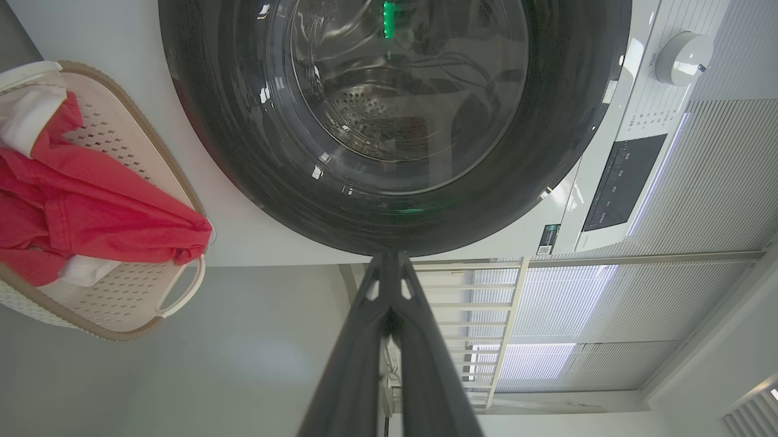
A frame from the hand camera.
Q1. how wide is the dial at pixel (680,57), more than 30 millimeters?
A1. yep

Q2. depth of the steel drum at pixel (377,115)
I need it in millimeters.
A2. approximately 399 millimeters

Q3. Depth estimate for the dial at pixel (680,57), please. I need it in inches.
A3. approximately 12.2 inches

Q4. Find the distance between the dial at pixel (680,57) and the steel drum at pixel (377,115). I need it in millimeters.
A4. approximately 352 millimeters

